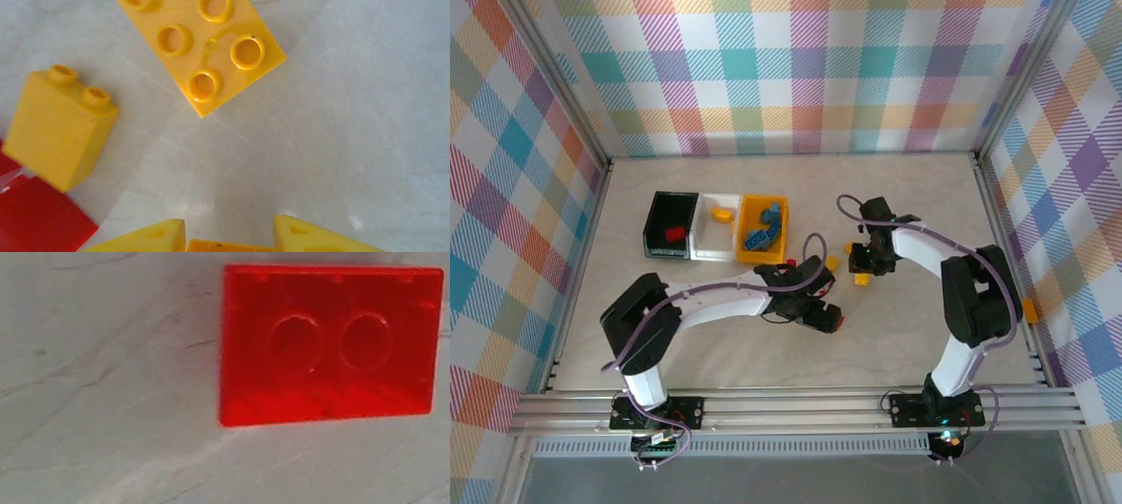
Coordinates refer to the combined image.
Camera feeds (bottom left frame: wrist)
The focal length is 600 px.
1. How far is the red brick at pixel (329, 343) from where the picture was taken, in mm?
Its depth is about 121 mm.
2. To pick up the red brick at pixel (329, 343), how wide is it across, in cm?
3.2 cm or so.
